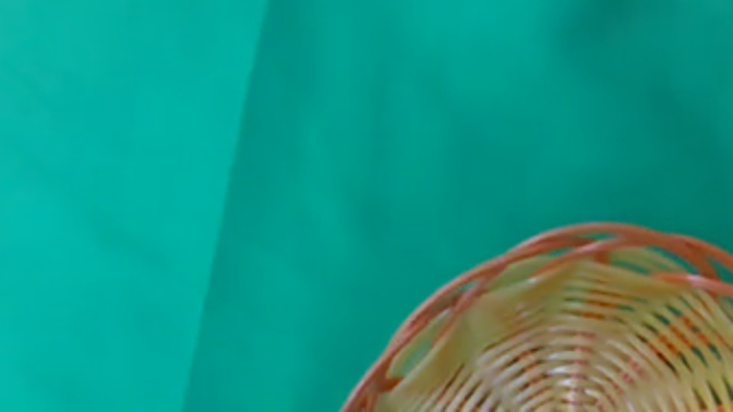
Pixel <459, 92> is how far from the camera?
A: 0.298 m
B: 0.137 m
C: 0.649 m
A

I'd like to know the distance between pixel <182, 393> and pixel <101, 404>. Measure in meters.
0.023 m

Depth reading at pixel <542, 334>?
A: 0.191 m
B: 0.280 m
B

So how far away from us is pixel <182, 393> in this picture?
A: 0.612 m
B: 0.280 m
B

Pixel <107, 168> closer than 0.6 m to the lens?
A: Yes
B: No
A

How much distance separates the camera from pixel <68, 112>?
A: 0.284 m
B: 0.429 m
A

